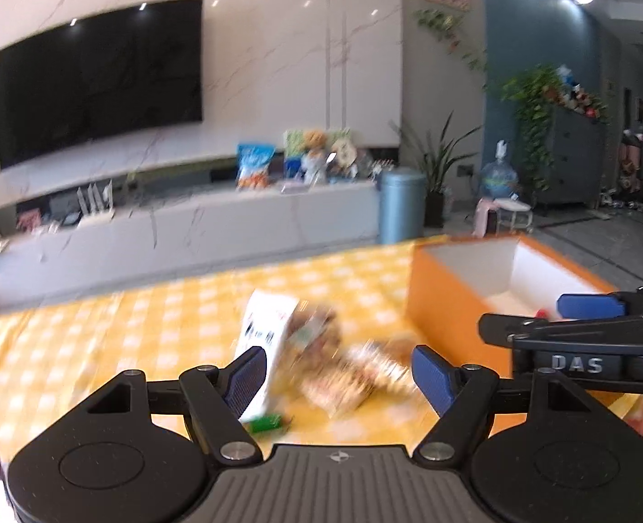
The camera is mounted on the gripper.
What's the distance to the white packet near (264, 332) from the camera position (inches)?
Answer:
12.2
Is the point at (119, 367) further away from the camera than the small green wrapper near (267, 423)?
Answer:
Yes.
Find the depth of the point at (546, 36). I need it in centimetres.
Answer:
204.8
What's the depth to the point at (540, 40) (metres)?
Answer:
2.053
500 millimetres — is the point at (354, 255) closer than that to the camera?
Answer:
No.
